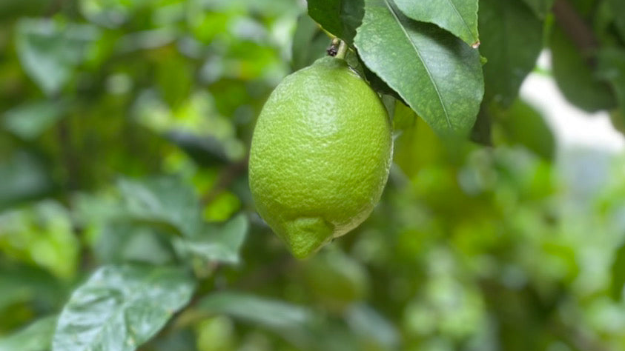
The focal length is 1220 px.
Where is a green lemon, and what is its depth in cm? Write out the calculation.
Pixel: (320, 155)
Opposite edges: (299, 256), (338, 59)
Size in pixels = sqrt((338 - 299)**2 + (256 - 59)**2) = 201 px
Physical size ~ 8.3 cm
Distance = focal length * physical size / size in pixels = 1220 * 8.3 / 201 = 50.4 cm
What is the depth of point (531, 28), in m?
0.626
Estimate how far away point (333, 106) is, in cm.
50.3
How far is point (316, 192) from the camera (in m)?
0.500
